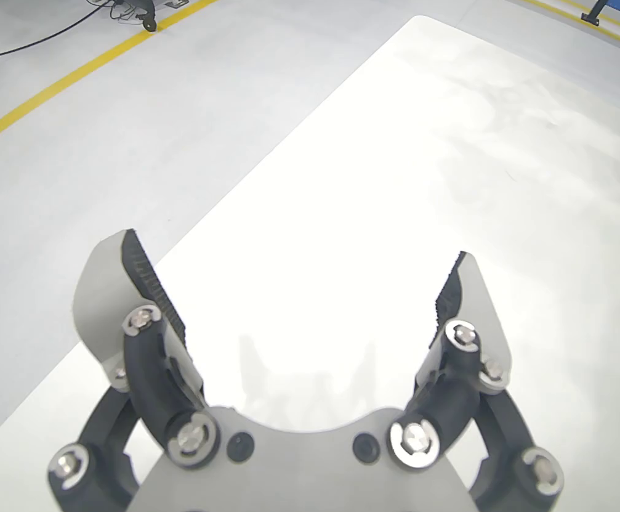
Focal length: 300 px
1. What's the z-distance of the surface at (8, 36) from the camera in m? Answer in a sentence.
Looking through the camera, the surface at (8, 36) is about 1.501m away.
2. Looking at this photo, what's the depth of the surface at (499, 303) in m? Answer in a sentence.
The picture puts the surface at (499, 303) at a depth of 0.326m.
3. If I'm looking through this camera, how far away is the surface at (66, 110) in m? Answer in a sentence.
The distance from the camera to the surface at (66, 110) is 1.251m.
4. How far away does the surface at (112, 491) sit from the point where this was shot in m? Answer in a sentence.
Looking through the camera, the surface at (112, 491) is about 0.061m away.
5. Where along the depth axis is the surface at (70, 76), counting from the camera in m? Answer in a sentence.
The distance between the lens and the surface at (70, 76) is 1.357m.
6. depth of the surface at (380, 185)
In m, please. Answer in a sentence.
The range from the camera to the surface at (380, 185) is 0.382m.
